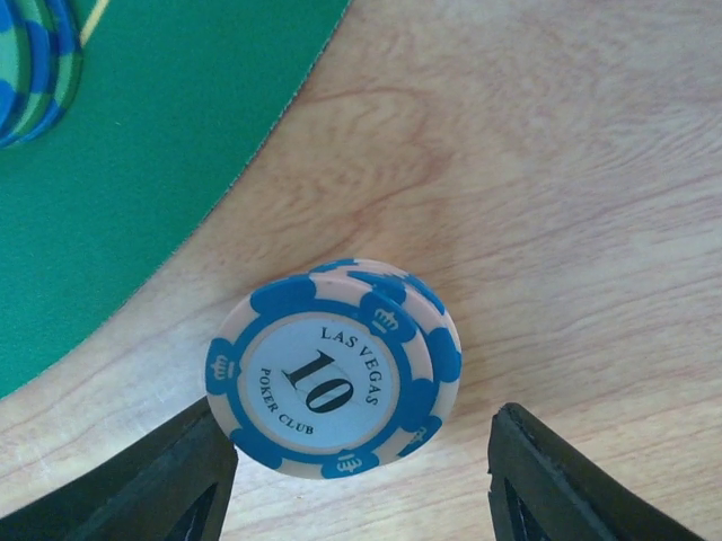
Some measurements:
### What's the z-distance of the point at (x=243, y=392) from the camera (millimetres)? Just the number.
77

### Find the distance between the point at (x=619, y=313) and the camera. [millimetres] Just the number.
98

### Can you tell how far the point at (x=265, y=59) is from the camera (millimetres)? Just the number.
82

